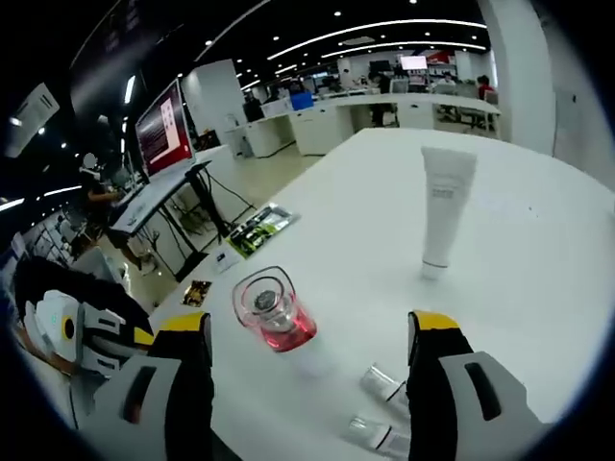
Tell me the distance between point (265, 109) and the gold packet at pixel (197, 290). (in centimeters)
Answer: ~335.8 centimetres
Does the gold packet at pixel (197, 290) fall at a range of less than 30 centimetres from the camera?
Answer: no
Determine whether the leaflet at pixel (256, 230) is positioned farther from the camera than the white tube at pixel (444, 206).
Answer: yes
